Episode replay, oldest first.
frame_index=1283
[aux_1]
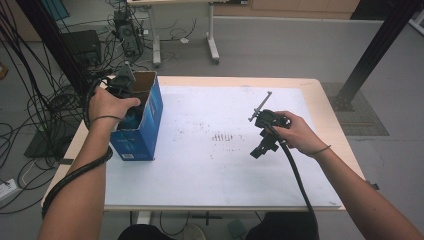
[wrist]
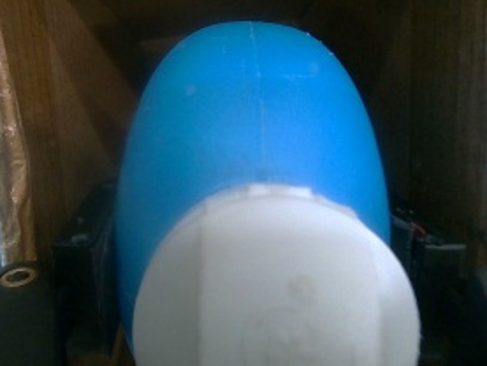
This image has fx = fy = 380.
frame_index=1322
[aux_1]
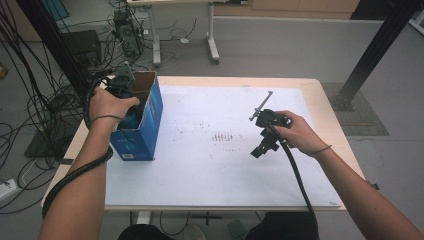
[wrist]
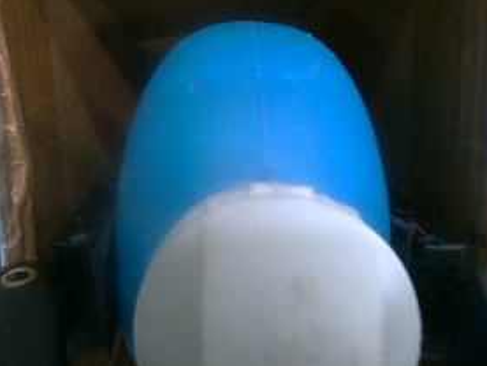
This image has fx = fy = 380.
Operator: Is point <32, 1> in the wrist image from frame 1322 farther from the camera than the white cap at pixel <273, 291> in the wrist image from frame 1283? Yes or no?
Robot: yes
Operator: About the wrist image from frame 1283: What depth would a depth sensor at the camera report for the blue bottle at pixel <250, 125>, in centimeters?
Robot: 6.7 centimetres
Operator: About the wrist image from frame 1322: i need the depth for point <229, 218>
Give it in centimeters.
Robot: 5.8 centimetres
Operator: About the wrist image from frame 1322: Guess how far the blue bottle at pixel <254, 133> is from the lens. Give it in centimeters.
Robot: 6.6 centimetres
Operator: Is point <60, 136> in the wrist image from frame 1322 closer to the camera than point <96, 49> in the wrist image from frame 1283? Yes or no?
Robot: yes
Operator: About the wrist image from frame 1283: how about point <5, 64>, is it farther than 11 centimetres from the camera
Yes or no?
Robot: no
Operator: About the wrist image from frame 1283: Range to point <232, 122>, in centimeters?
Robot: 6.7 centimetres
